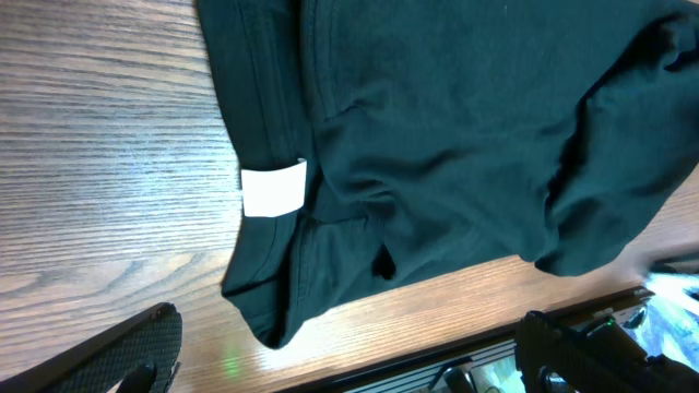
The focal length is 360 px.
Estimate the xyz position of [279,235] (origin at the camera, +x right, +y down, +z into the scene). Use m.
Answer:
(-0.040, 0.021, 0.199)

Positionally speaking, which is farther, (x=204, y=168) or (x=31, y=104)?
(x=204, y=168)

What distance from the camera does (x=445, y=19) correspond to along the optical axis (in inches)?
6.01

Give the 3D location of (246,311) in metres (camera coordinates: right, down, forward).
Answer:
(-0.068, 0.074, 0.231)

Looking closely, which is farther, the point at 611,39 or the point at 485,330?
the point at 485,330

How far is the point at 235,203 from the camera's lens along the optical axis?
0.618ft

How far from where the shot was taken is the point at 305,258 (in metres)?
0.205

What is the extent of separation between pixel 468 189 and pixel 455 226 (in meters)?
0.026

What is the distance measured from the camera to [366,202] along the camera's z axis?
203 millimetres

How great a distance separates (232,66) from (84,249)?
0.119 m

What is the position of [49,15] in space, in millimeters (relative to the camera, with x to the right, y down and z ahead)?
(-99, -60, 115)

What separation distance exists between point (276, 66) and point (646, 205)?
0.999 ft

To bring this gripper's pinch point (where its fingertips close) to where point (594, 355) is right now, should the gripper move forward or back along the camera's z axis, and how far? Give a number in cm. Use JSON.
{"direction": "back", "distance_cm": 2.8}

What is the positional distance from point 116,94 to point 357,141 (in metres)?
0.104

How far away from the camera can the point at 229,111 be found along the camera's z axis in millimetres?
153

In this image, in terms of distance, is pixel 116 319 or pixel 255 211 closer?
pixel 255 211

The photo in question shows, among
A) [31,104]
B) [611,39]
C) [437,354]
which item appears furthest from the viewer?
[437,354]

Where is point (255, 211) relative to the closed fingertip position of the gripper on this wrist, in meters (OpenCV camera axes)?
(-0.048, -0.027, 0.087)

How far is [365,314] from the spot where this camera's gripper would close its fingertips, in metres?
0.227

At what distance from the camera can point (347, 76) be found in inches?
5.91

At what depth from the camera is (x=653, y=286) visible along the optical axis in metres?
0.577

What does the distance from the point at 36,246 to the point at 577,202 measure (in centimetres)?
33.7

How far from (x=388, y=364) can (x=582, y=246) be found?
0.236 m

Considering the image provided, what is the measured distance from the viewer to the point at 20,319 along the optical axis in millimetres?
186

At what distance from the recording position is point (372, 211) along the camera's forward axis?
0.205 meters

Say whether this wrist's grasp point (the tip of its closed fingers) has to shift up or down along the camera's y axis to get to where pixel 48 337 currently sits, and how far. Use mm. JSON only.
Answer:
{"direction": "down", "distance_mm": 46}

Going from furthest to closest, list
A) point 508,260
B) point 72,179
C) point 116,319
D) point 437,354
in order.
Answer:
point 437,354 > point 508,260 > point 116,319 > point 72,179
